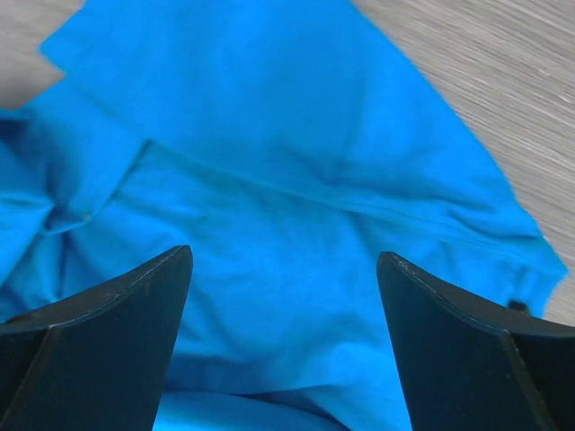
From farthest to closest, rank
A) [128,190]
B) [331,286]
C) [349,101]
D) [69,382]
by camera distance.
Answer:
[331,286] → [128,190] → [349,101] → [69,382]

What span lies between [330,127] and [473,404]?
6.45 inches

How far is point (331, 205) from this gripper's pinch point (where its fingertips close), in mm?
85

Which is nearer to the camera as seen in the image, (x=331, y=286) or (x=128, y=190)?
(x=128, y=190)

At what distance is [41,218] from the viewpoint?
19.0 cm

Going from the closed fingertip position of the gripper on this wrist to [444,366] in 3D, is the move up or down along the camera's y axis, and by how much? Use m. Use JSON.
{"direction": "down", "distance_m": 0.019}

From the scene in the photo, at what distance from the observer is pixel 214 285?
0.793 ft

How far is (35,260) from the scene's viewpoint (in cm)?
21.6

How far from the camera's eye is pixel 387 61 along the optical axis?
20.0cm

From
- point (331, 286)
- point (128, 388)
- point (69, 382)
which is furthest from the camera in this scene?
point (331, 286)

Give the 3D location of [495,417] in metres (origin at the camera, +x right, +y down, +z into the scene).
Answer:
(0.041, 0.040, 0.069)

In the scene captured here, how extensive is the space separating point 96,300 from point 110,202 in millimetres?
156

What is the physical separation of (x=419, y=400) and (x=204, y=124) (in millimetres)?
176

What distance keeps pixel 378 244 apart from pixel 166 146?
14.9cm

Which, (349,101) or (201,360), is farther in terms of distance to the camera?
(201,360)

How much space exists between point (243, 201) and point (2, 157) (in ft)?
0.438

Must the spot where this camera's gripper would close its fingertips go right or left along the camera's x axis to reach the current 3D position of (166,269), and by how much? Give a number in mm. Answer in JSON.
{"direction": "left", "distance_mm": 39}

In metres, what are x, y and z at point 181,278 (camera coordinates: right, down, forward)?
(-0.042, 0.025, 0.136)

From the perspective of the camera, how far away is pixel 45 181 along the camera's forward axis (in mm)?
210

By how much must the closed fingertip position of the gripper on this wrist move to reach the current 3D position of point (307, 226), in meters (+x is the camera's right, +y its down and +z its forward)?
(0.015, -0.010, 0.083)

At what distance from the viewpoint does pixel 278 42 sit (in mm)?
198

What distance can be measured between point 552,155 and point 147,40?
0.255 meters

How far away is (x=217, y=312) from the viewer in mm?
248

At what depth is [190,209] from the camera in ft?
0.748

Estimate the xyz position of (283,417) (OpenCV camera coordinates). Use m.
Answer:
(-0.004, 0.146, 0.251)

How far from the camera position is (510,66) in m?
0.208
